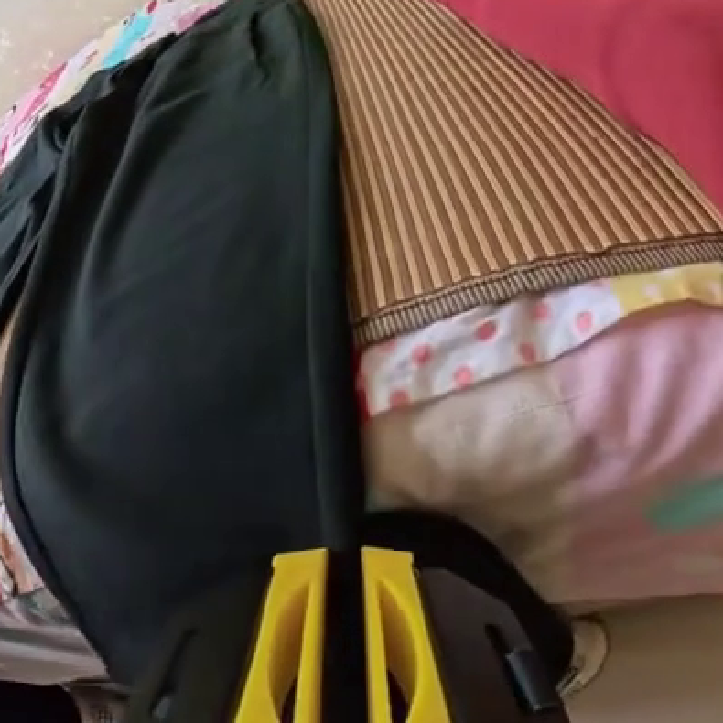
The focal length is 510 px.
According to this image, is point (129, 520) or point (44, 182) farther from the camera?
point (44, 182)

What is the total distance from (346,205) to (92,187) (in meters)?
0.276

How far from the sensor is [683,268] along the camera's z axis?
0.198m

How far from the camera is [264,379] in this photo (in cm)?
23.5

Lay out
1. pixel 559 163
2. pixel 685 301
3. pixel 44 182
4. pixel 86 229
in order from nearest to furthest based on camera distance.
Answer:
pixel 685 301 < pixel 559 163 < pixel 86 229 < pixel 44 182

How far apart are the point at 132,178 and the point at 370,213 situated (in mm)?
235

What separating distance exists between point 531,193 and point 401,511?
0.549 ft

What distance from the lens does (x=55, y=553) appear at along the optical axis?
23.6 centimetres

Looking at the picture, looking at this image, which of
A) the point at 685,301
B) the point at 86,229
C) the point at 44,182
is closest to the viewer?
the point at 685,301

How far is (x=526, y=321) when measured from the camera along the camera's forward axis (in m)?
0.209

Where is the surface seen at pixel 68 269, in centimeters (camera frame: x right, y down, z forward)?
(-22.6, -8.8, 38.4)

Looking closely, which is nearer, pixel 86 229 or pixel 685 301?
pixel 685 301

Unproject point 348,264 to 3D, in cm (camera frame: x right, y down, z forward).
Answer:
(-0.6, -4.9, 26.6)

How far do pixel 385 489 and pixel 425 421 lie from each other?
35 mm

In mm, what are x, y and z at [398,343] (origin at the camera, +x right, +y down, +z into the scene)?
(15, -8, 225)

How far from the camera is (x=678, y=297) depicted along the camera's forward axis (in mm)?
191

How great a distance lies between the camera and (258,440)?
0.727 ft

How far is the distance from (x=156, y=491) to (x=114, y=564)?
0.044 meters

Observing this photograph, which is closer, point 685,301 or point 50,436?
point 685,301

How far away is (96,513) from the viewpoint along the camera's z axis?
9.22 inches

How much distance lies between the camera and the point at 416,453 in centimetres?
21.0

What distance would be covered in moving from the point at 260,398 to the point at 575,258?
0.488ft

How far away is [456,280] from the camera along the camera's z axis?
230 millimetres
